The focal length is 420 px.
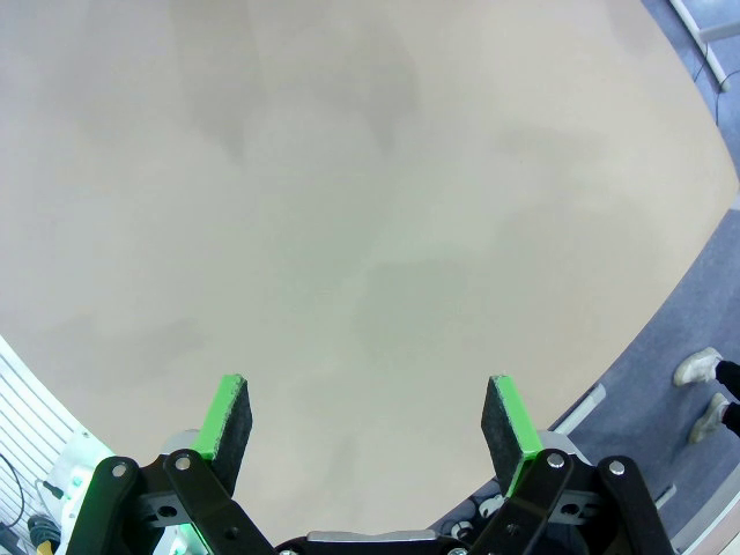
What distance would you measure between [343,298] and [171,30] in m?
0.230

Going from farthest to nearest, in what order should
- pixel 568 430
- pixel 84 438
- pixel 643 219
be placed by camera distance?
pixel 568 430, pixel 84 438, pixel 643 219

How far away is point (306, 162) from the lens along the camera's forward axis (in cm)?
26.4

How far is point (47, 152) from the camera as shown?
23.7 cm

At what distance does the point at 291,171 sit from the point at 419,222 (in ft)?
0.302

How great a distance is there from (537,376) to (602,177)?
6.69 inches

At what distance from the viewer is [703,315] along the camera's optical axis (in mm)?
1344

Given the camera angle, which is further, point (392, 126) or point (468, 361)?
point (468, 361)

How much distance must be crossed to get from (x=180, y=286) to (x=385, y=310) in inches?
5.73

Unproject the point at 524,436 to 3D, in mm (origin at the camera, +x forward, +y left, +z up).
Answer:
(100, -40, -39)

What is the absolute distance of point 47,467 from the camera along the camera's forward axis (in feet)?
1.386

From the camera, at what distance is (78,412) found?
0.284 m

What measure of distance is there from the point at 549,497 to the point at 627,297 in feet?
1.002

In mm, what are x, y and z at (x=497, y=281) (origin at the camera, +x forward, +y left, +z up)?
(298, -93, 3)

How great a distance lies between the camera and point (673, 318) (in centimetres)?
132.7

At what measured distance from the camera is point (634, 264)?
1.016 feet

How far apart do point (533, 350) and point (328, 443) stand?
17.8 centimetres

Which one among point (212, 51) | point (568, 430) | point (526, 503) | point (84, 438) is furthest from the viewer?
point (568, 430)

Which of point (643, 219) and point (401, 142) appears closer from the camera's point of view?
point (401, 142)

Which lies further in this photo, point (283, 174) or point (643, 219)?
point (643, 219)

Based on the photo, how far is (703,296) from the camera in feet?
4.344

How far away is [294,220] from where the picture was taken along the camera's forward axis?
0.272 meters

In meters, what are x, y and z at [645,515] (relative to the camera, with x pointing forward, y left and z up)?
(0.066, -0.059, -0.049)
